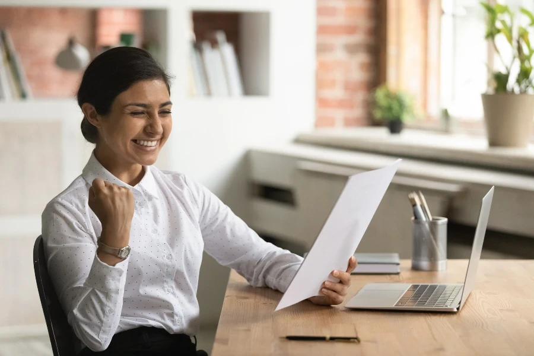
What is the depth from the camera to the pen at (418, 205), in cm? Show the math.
Edge pixels: (412, 192), (421, 221)
True size across the view ≈ 6.9 cm
Size in the image = √((421 - 412)² + (221 - 192)²) = 30 px
Focal length ≈ 1310 px
Depth = focal length · true size / size in the image = 1310 · 6.9 / 30 = 301.3 cm
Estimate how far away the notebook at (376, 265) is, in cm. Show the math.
Edge pixels: (353, 270), (400, 270)
True size across the view ≈ 10.5 cm
Size in the image = 400 - 353 = 47 px
Depth = focal length · true size / size in the image = 1310 · 10.5 / 47 = 292.7 cm
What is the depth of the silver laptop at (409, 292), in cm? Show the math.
Edge pixels: (344, 306), (493, 191)
True size across the view ≈ 38.3 cm
Size in the image = √((493 - 344)² + (306 - 191)²) = 188 px
Depth = focal length · true size / size in the image = 1310 · 38.3 / 188 = 266.9 cm
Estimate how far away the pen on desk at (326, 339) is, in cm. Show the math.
Edge pixels: (284, 338), (359, 339)
True size across the view ≈ 14.1 cm
Size in the image = √((359 - 284)² + (339 - 338)²) = 75 px
Depth = focal length · true size / size in the image = 1310 · 14.1 / 75 = 246.3 cm
